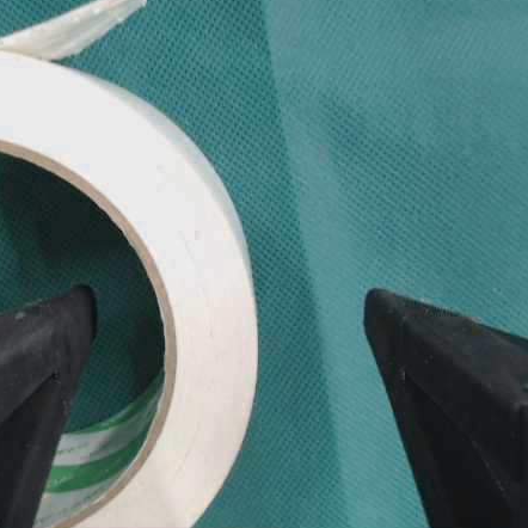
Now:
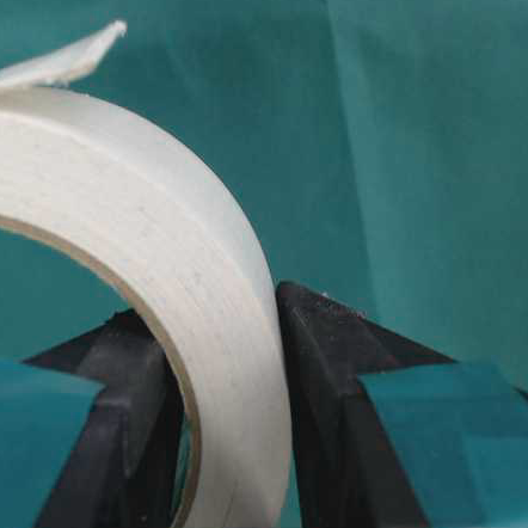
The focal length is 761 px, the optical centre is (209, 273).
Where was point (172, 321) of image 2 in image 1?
moved
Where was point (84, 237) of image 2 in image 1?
moved
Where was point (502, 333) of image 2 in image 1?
out of view
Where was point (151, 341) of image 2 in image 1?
on the gripper
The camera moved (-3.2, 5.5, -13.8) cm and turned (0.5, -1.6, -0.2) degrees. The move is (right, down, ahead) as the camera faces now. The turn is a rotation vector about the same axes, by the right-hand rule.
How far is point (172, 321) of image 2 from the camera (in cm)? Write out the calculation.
Same point in image 1: it moved, so can't triangulate
Estimated depth ≈ 11.4 cm
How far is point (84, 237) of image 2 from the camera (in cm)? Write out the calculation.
Same point in image 1: it moved, so can't triangulate
Estimated depth ≈ 11.0 cm
